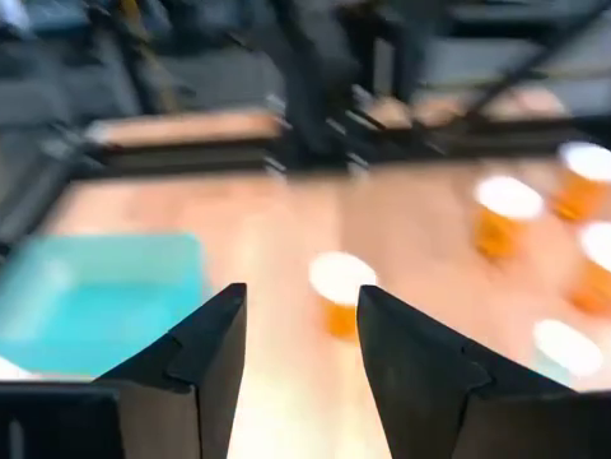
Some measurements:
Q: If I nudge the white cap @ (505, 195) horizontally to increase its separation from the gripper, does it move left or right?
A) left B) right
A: B
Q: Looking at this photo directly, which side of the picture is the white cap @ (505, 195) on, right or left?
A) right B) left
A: A
